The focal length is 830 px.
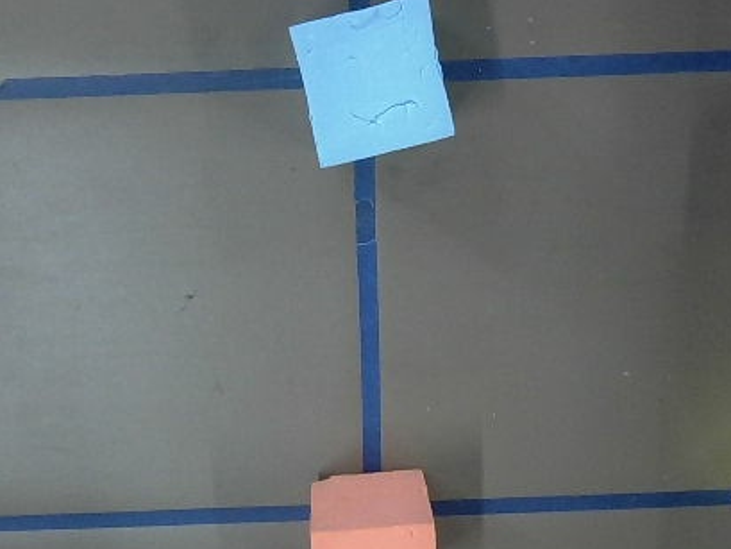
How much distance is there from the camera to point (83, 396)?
0.44 metres

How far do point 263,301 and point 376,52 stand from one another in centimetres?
14.9

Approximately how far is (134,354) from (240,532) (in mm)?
119

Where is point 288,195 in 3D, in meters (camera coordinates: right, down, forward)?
(-0.039, -0.040, 0.420)

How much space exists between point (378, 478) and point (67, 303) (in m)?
0.19

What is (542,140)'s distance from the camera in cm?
41.7

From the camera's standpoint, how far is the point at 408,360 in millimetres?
445

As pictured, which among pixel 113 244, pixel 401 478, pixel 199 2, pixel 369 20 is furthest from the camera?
pixel 401 478

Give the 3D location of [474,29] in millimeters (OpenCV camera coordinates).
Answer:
(52, -118, 403)

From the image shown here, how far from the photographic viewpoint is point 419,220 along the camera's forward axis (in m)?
0.43

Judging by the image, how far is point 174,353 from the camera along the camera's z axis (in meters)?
0.44

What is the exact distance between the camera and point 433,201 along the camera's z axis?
423 millimetres

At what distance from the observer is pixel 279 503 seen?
46.4cm

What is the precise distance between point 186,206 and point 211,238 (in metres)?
0.02

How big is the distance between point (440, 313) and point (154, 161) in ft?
0.54

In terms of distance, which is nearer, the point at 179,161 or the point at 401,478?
the point at 179,161

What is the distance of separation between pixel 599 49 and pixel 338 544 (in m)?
0.27

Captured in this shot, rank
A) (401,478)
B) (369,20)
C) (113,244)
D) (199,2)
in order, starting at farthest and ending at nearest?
(401,478) > (113,244) > (199,2) > (369,20)

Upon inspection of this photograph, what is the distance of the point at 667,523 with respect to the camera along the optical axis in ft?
1.55

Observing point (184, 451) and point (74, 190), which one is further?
point (184, 451)

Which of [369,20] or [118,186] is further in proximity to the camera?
[118,186]

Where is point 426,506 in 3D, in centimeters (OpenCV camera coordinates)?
(3.1, 11.8, 42.1)

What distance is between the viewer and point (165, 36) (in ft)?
1.31
